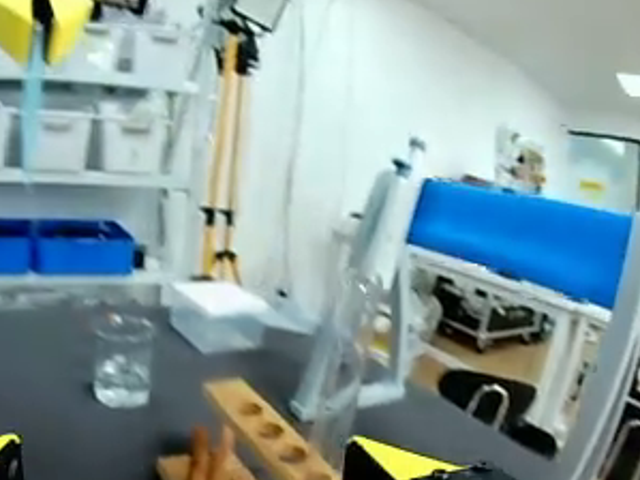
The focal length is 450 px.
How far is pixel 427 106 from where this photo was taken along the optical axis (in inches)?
139.37

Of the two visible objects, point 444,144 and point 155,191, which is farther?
point 444,144

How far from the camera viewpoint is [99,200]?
84.75 inches

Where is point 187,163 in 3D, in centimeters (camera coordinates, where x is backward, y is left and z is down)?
(-220.5, 65.9, -39.4)

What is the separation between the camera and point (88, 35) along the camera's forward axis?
154.2 cm

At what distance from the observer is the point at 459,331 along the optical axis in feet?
11.64

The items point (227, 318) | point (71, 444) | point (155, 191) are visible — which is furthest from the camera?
point (155, 191)

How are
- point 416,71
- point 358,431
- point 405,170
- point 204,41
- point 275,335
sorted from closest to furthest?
point 405,170, point 358,431, point 275,335, point 204,41, point 416,71

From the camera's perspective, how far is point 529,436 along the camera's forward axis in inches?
58.71

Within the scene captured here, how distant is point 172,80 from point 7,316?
4.768 feet

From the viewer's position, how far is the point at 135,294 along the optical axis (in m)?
2.25

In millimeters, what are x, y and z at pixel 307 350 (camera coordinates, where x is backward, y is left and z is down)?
(-671, 16, 165)

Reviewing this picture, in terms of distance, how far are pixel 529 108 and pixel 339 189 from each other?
9.886ft

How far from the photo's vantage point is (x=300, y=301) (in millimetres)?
3065

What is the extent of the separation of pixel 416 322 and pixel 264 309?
2.40 metres

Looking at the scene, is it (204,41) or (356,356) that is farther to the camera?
(204,41)

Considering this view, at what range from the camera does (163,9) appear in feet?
7.15

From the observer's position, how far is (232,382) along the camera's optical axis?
0.34 m

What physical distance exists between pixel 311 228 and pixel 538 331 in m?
2.41

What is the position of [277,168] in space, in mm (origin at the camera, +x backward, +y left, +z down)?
(-2756, 253, -440)

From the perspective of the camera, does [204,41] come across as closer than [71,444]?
No

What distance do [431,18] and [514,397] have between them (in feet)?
10.81

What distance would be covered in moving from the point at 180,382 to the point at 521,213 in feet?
1.34
